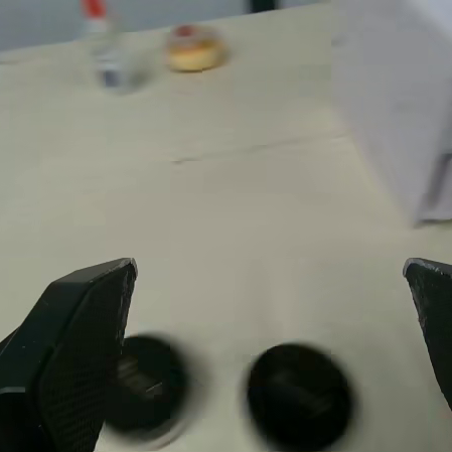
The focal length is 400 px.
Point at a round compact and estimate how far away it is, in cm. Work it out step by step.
Location: (298, 395)
Edges: (250, 376), (348, 425)
Size in pixels = √((348 − 250)² + (425 − 376)²) = 110 px
Actual size ≈ 4.8 cm
Depth = focal length × actual size ÷ size in pixels = 400 × 4.8 ÷ 110 = 17.5 cm
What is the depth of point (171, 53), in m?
0.470
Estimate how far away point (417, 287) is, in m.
0.096
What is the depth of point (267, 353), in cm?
19.4
